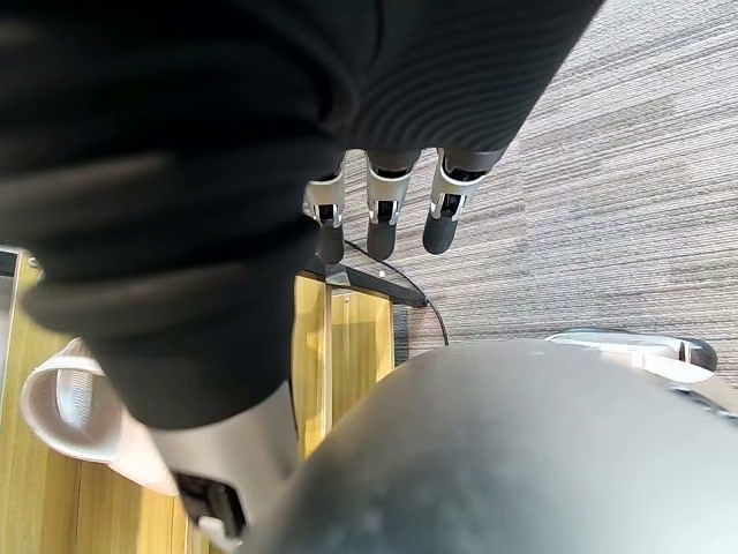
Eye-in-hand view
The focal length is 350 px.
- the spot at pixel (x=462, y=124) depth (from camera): 2.9 inches
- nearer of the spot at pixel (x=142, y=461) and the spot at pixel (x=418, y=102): The spot at pixel (x=418, y=102)
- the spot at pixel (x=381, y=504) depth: 2.6 inches
